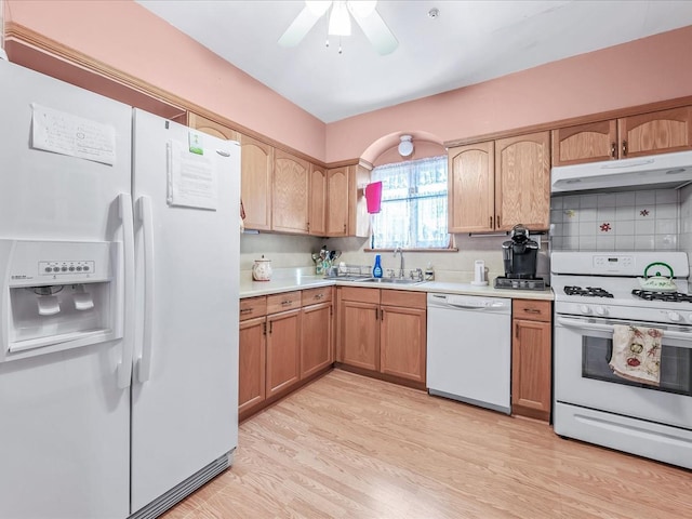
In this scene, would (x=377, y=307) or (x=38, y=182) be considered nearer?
(x=38, y=182)

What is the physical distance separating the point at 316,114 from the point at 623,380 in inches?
136

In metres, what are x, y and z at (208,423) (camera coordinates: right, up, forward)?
(-0.68, -0.80, 1.53)

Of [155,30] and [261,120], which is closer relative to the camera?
[155,30]

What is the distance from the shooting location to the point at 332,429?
205 centimetres

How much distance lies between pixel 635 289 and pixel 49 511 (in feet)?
10.7

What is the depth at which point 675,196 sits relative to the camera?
2232 millimetres

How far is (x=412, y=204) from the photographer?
341 centimetres

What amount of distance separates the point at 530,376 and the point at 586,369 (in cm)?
34

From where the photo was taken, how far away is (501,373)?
88.4 inches

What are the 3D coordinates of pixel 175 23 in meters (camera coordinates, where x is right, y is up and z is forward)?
(-1.14, 1.58, 2.09)

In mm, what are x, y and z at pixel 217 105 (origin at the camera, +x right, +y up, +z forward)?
(-1006, 1210, 2451)

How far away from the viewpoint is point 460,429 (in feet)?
6.83

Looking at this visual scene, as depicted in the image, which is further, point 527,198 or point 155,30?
point 527,198

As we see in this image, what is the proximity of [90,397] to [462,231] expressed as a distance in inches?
107

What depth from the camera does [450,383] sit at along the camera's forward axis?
2445mm

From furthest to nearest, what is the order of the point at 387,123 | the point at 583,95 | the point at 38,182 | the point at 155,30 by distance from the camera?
the point at 387,123 > the point at 583,95 > the point at 155,30 > the point at 38,182

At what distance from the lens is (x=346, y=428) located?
81.5 inches

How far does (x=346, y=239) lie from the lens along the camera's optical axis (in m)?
3.78

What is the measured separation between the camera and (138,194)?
4.12 feet

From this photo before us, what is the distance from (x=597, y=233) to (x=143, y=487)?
10.6ft

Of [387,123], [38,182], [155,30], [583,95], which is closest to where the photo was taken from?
[38,182]

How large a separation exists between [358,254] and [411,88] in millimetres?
1790
